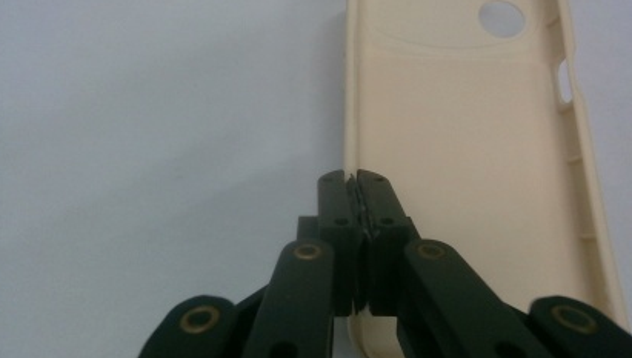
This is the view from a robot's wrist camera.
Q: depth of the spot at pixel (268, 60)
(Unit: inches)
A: 6.1
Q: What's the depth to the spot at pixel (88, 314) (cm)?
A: 11.6
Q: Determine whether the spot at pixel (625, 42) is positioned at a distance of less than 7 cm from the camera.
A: no
